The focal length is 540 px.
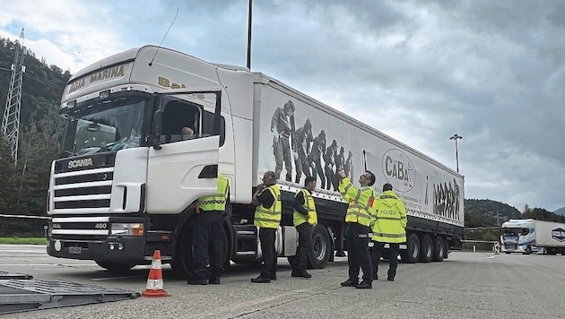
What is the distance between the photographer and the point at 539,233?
156 feet

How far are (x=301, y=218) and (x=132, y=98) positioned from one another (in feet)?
11.7

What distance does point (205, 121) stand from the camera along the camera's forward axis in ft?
26.6

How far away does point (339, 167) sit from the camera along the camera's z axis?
12414mm

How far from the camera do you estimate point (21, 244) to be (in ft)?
64.3

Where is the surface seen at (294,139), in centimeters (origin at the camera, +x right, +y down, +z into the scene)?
(24, -40, 1072)

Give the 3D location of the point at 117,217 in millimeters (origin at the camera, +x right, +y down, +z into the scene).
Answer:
(-2241, 788, 7367)

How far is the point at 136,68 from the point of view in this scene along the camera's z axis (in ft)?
25.5

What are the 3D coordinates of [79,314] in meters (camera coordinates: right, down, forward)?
(-1.89, 1.44, 5.04)

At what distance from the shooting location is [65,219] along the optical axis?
7961 millimetres

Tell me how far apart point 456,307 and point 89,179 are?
5.15m

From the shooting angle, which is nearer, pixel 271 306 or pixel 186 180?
pixel 271 306

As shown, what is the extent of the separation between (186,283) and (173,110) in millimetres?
2542

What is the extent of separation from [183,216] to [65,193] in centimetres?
176

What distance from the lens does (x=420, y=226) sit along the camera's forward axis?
16.5 meters

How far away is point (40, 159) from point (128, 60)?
170 ft

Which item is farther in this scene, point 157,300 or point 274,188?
point 274,188

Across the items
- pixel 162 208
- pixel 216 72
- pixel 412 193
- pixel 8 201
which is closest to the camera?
pixel 162 208

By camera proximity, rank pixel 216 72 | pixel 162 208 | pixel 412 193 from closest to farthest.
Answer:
pixel 162 208
pixel 216 72
pixel 412 193

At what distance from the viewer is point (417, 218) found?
53.6 feet

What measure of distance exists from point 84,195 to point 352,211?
3942 mm

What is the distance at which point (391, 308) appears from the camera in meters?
6.13
